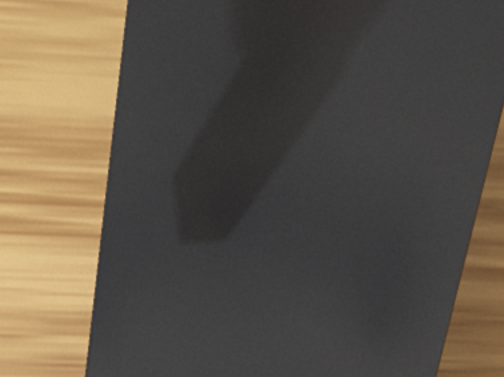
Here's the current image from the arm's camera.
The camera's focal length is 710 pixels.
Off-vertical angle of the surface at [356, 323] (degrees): 90
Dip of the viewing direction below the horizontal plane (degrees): 79
